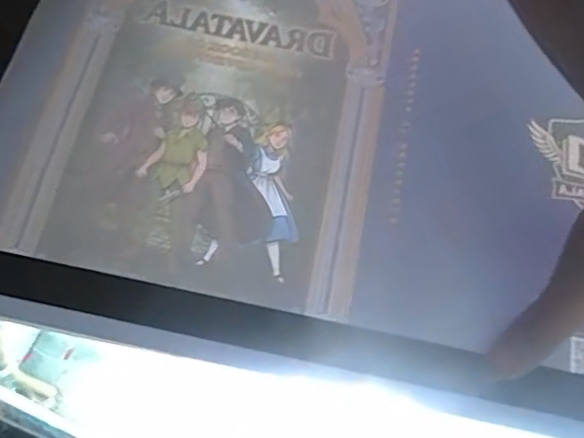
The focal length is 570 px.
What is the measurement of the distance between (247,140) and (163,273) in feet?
0.31

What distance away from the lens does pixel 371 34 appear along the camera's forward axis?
0.38 meters

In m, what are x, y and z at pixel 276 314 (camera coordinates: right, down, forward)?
(-0.009, 0.049, 0.294)

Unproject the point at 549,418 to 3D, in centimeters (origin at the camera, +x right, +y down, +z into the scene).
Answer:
(12.7, 9.9, 28.8)

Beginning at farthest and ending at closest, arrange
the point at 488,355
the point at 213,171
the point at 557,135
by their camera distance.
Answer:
the point at 557,135
the point at 213,171
the point at 488,355

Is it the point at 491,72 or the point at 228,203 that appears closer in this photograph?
the point at 228,203

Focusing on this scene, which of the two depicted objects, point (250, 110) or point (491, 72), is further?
point (491, 72)

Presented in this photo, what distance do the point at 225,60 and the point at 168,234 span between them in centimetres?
12.1

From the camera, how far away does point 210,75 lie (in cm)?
35.3

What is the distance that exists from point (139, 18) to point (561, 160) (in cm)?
26.9

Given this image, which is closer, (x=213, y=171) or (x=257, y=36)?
(x=213, y=171)

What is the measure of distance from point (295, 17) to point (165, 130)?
0.12m

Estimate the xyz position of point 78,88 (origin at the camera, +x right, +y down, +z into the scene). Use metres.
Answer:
(-0.127, -0.077, 0.336)

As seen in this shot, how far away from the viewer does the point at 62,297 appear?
0.29 meters

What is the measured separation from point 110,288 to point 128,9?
18.3 centimetres

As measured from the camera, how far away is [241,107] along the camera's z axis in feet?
1.14

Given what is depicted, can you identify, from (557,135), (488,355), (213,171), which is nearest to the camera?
(488,355)

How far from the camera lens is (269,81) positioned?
355mm

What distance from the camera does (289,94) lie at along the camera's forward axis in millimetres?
353

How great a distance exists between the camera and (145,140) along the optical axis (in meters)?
0.33

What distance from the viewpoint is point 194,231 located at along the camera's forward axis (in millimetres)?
309

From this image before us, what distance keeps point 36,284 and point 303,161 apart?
0.530ft

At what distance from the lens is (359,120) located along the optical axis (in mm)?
352
